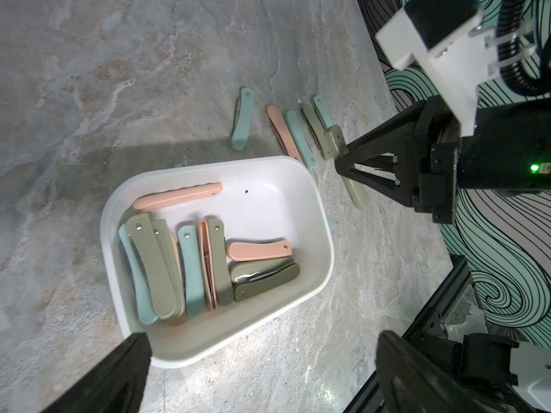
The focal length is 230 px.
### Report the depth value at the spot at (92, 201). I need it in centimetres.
22.7 cm

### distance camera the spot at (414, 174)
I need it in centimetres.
20.2 cm

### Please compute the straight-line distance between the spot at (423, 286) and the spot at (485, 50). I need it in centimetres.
48.3 cm

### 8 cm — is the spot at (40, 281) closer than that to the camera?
no

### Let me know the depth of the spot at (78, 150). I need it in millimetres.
229 mm

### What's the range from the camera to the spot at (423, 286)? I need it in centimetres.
52.4 cm

